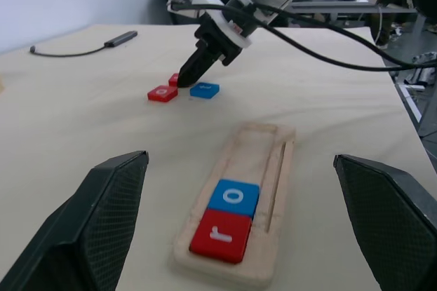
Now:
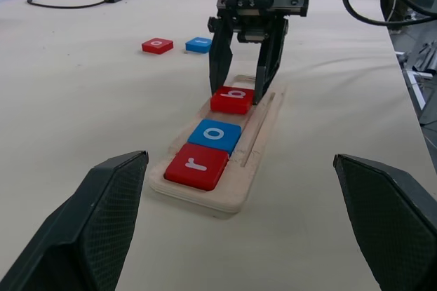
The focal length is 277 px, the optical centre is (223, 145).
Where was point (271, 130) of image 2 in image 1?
[288, 185]
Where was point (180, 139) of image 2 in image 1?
[199, 203]
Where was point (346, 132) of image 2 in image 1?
hidden
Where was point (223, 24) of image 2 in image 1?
moved
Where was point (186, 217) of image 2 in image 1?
out of view
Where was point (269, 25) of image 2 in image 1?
moved
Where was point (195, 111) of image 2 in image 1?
[209, 168]
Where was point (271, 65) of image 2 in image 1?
moved
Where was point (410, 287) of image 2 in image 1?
on the gripper
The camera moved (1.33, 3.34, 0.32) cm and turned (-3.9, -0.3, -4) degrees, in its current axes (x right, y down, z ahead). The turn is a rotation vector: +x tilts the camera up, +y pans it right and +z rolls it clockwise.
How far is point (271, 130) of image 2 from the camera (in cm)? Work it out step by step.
In image 1: (288, 185)
Lens distortion: small
Without the rotation = (288, 185) rotated by (3.9, 0.3, 4) degrees = (287, 170)
Shift in y = 170 − 130 = 40 px
Pixels from centre = 170 − 145 = 25 px
Depth = (focal length × move down − pixels from centre × move ahead) / shift = (277 × 3.34 − 25 × 0.32) / 40 = (925.18 − 8) / 40 = 917.18 / 40 = 22.9 cm
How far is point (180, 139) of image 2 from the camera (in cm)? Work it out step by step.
In image 1: (199, 203)
Lens distortion: small
Without the rotation = (199, 203) rotated by (3.9, 0.3, 4) degrees = (197, 182)
Shift in y = 182 − 139 = 43 px
Pixels from centre = 182 − 145 = 37 px
Depth = (focal length × move down − pixels from centre × move ahead) / shift = (277 × 3.34 − 37 × 0.32) / 43 = (925.18 − 11.84) / 43 = 913.34 / 43 = 21.2 cm
